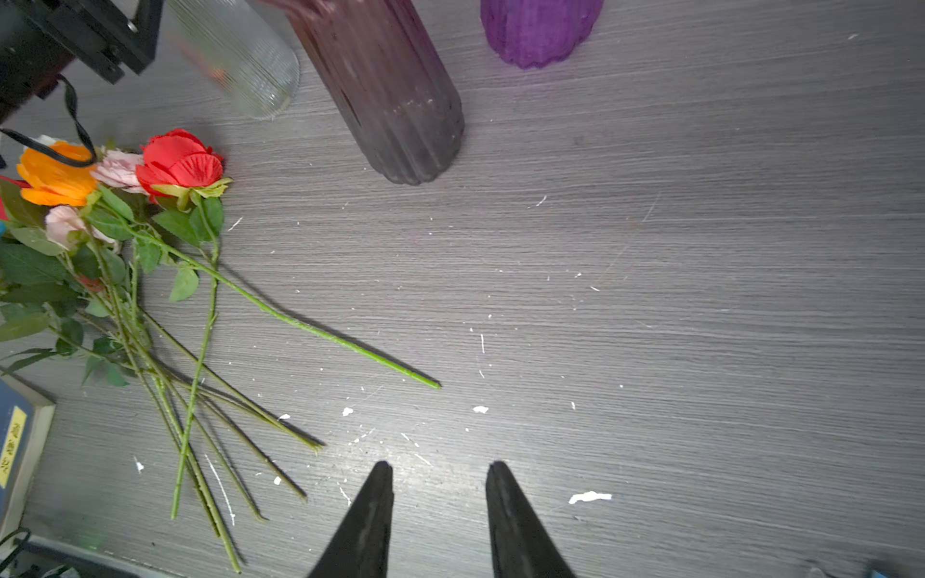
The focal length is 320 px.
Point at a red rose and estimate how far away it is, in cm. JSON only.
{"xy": [181, 163], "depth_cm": 34.6}
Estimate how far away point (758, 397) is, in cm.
25.4
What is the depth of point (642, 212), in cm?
28.3
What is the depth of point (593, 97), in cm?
29.9
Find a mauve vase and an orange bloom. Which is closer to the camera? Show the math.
Mauve vase: at (535, 31), depth: about 27.0 cm
Orange bloom: at (62, 185), depth: about 33.7 cm
Compare the depths: 27.0 < 33.7
Closer to the camera: mauve vase
